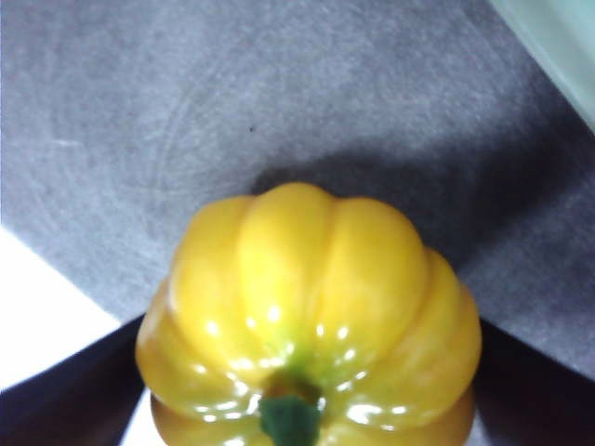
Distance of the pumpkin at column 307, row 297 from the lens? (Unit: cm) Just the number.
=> 7.7
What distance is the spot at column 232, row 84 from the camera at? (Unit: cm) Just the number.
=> 11.1
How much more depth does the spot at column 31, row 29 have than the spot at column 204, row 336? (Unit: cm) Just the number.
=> 3.5
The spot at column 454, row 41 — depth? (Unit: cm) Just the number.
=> 10.1
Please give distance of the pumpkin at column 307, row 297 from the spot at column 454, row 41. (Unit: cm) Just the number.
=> 7.2
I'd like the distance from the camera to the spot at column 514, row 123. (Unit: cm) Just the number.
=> 10.6
